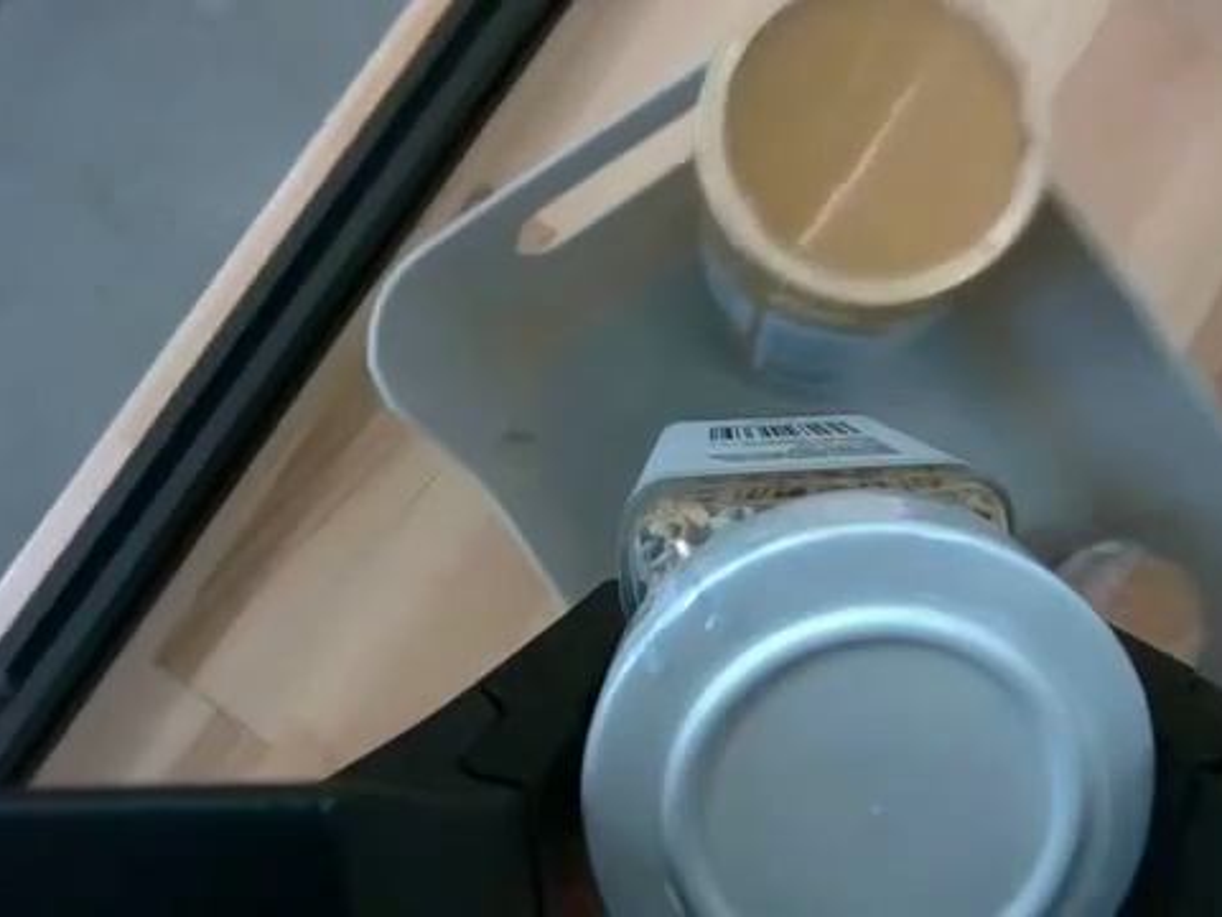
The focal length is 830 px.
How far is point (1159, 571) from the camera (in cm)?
18.2
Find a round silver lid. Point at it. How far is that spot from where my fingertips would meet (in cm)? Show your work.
Where the fingertips would meet: pixel (809, 610), depth ≈ 11.0 cm
Round silver lid: pixel (869, 752), depth ≈ 6.2 cm
Forward = object depth - fingertip depth = 6.2 - 11.0 = -4.8 cm
Right of the fingertips ≈ 0.0 cm
Down from the fingertips ≈ 0.3 cm
Distance = sqrt(forward^2 + right^2 + down^2) = sqrt((-4.8)^2 + 0.0^2 + 0.3^2) = 4.8 cm
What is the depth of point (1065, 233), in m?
0.170
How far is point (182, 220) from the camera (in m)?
1.052
